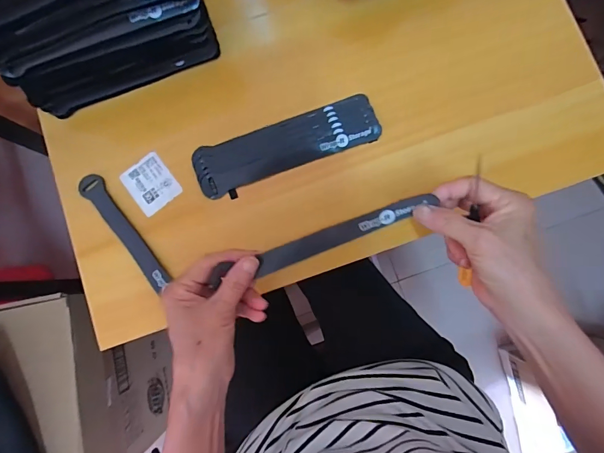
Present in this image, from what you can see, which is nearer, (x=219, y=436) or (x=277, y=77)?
(x=219, y=436)

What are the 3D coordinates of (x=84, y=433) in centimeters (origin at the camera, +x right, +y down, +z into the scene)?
(-31.1, 29.5, 52.6)

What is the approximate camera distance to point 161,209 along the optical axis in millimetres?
402

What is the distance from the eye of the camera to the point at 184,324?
29.1 centimetres

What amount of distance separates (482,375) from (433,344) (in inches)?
17.34

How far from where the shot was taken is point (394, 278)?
0.874 m

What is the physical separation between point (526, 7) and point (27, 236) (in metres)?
1.184

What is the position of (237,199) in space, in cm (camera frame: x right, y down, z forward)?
(-7.0, -2.9, 40.2)

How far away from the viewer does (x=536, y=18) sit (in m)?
0.407

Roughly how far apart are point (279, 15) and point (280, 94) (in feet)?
0.313

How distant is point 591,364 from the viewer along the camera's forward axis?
0.264 metres

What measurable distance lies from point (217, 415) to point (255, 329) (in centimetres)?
20.9

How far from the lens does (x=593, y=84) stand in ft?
1.298

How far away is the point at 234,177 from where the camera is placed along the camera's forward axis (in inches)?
15.86

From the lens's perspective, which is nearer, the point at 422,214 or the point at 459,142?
the point at 422,214

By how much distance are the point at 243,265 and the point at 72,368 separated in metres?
0.403

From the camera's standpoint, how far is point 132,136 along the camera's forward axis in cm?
42.1

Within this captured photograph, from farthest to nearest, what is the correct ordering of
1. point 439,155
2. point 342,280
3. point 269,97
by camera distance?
point 342,280 → point 269,97 → point 439,155

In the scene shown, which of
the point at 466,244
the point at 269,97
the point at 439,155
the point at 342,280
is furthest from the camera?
the point at 342,280

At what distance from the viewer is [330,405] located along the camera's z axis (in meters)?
0.391

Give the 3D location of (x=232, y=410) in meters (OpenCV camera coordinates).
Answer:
(-0.088, 0.236, 0.471)

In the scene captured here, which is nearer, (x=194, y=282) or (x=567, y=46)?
(x=194, y=282)

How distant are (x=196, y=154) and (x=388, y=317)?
327 millimetres
